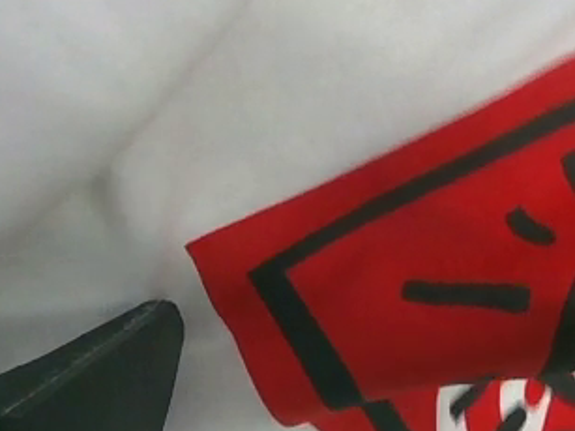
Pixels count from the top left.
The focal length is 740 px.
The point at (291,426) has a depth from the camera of 171 millimetres.
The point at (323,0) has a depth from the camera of 137 millimetres.
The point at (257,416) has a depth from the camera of 169 millimetres.
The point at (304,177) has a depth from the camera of 150 millimetres.
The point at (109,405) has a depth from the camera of 119 millimetres.
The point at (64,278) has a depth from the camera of 148 millimetres.
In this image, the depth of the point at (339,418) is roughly 171 millimetres.
